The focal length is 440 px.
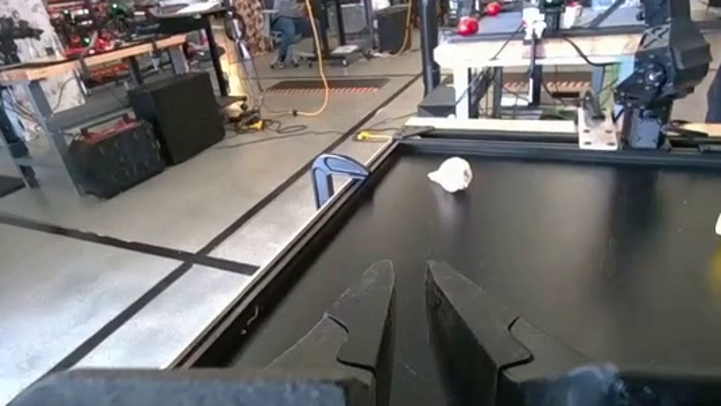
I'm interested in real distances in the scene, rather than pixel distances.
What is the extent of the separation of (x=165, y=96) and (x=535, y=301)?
340.7cm

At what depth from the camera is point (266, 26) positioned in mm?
5511

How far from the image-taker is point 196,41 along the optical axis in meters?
4.286

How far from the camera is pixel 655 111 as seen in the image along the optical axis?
1.875 ft

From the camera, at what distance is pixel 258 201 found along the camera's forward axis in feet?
8.610

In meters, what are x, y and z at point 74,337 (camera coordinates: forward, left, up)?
(1.729, 1.123, -0.530)

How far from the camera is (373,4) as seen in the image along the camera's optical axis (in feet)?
18.402

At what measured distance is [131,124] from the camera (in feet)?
10.116

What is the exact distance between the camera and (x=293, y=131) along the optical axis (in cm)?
372.7

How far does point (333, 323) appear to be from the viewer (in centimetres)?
7.1

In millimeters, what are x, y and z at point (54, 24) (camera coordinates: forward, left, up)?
(3526, 2435, 1417)

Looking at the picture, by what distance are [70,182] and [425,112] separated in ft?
8.916

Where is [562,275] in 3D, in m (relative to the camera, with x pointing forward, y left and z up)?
(0.407, -0.192, -0.069)

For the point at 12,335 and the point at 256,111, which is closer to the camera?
the point at 12,335

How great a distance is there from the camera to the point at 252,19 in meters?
5.278

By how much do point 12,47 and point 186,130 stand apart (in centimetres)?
118.3

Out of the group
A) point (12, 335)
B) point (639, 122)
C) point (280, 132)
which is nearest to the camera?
point (639, 122)

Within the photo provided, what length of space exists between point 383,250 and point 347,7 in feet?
19.035

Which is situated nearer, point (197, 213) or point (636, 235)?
point (636, 235)

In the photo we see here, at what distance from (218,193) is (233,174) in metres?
0.283

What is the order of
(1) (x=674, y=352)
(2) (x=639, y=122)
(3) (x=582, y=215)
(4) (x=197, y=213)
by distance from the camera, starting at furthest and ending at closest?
(4) (x=197, y=213)
(2) (x=639, y=122)
(3) (x=582, y=215)
(1) (x=674, y=352)

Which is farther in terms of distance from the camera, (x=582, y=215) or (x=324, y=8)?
(x=324, y=8)

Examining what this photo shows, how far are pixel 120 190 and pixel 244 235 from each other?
129.7cm
